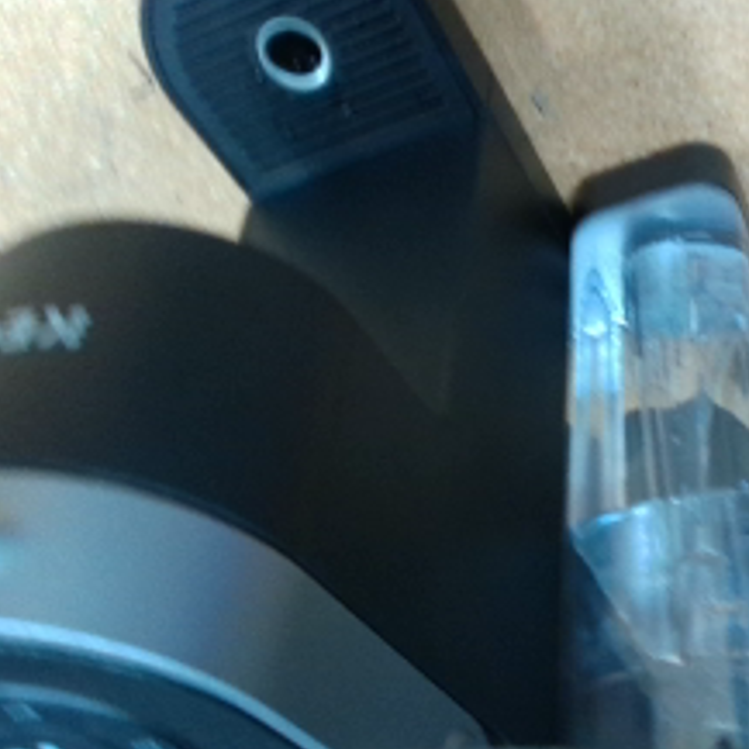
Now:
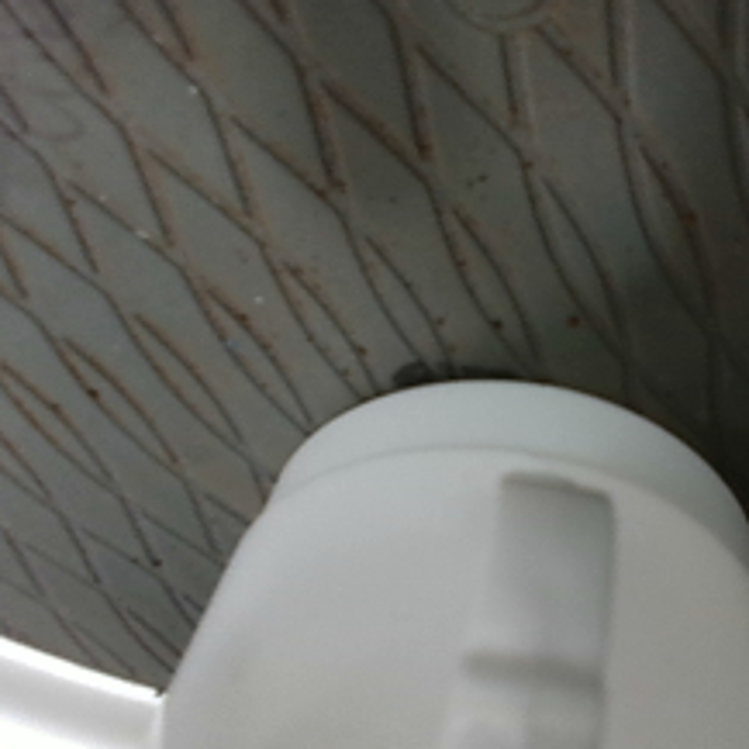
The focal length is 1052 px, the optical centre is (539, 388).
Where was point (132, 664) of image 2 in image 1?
out of view
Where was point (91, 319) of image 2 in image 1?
out of view
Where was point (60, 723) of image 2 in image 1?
out of view
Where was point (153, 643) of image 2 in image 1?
out of view
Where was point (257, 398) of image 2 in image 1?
out of view
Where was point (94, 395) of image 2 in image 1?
out of view
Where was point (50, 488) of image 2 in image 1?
out of view
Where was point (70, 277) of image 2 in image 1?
out of view
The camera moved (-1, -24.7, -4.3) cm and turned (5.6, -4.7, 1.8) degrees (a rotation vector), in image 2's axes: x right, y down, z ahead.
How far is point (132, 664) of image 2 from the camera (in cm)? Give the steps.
In image 1: out of view, so can't triangulate
Depth ≈ 16.3 cm
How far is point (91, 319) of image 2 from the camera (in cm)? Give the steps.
In image 1: out of view, so can't triangulate
Depth ≈ 11.9 cm
